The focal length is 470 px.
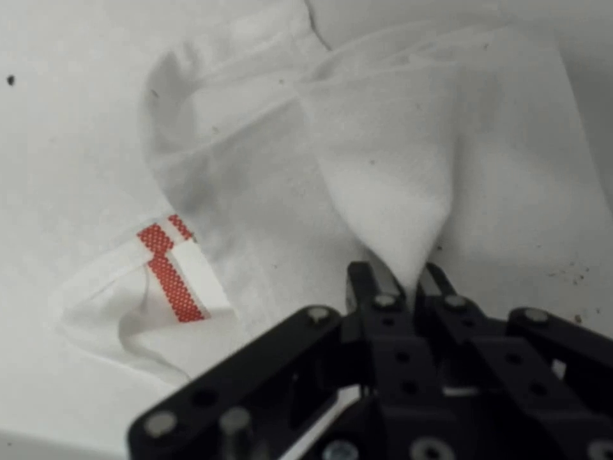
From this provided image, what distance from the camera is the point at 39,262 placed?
0.21 metres

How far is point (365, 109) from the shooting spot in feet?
0.53

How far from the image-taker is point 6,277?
213mm

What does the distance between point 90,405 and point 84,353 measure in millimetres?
25

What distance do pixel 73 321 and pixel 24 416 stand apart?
0.05m

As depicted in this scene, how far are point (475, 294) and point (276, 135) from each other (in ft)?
0.30

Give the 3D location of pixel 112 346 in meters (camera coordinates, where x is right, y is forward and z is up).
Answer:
(-0.088, 0.212, -0.053)

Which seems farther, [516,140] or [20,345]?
[20,345]

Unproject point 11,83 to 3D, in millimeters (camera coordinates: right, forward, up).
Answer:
(-127, 201, 63)

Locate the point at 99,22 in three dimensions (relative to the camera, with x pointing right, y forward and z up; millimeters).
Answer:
(-86, 194, 86)

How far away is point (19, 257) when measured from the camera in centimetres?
21.1

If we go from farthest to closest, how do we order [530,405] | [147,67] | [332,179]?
[147,67] → [332,179] → [530,405]

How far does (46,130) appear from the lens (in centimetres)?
20.2

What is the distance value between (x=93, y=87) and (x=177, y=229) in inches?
2.74

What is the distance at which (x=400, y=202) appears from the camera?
0.15 m

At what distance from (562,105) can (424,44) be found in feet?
0.17

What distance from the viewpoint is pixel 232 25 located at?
0.613 ft

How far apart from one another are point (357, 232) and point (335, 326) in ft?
0.16

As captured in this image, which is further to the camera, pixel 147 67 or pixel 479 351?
pixel 147 67

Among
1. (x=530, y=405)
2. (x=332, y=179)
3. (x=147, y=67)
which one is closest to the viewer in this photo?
(x=530, y=405)

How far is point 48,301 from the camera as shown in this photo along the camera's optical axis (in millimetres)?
212

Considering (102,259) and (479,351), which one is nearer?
(479,351)

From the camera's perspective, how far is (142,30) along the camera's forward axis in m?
0.19
